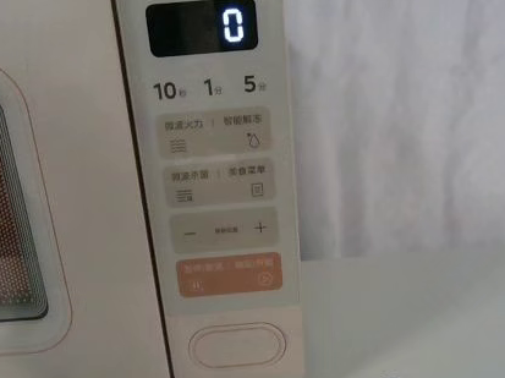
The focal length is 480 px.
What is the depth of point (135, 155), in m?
0.25
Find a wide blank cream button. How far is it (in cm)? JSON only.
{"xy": [240, 346], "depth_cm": 28.5}
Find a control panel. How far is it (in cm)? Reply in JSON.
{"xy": [220, 136], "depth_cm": 24.5}
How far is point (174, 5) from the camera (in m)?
0.22
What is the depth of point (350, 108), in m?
0.55
